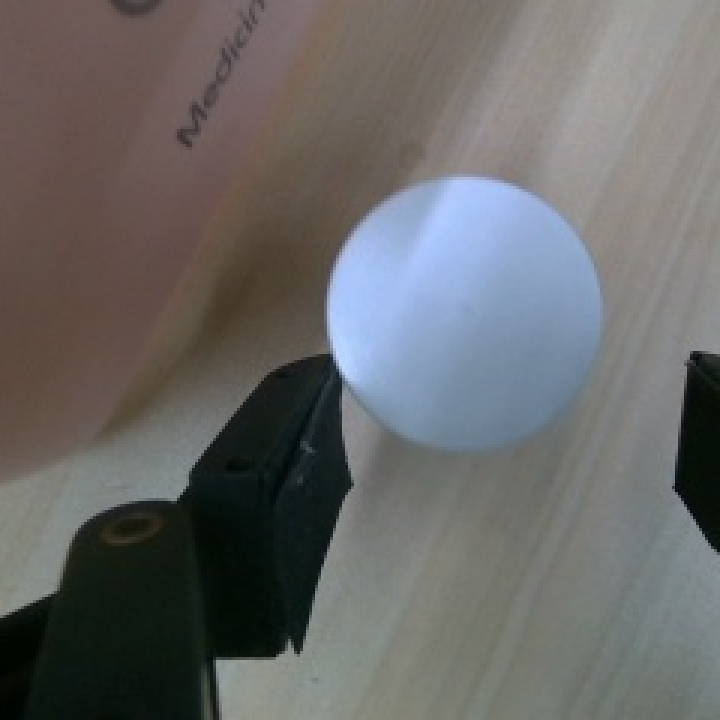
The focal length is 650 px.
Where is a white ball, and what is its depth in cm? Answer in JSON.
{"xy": [466, 310], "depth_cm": 8.3}
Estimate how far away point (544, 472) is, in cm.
15.2
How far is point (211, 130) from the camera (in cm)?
12.4
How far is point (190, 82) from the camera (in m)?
0.11
